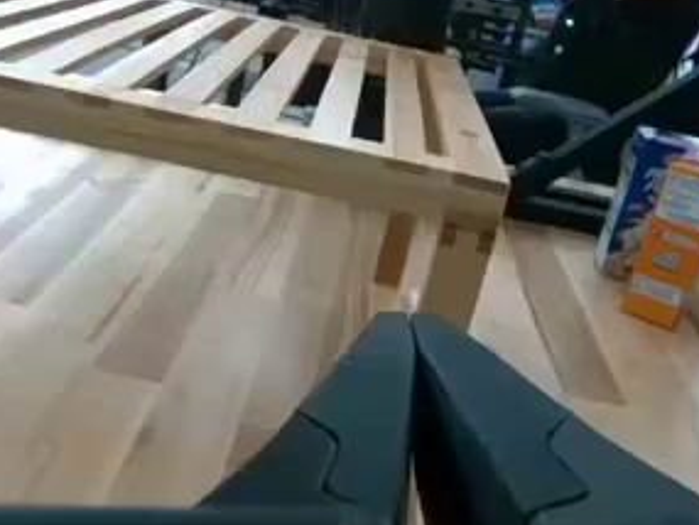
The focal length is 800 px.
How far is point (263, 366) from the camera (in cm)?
44.2
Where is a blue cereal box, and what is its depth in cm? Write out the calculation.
Location: (658, 145)
Opposite edges: (596, 256), (675, 135)
Size in the image = √((675 − 596)² + (256 − 135)²) = 145 px
True size ≈ 12.1 cm
Depth = focal length × true size ÷ size in the image = 800 × 12.1 ÷ 145 = 66.8 cm
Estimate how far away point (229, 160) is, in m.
0.268
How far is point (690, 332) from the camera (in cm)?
59.2
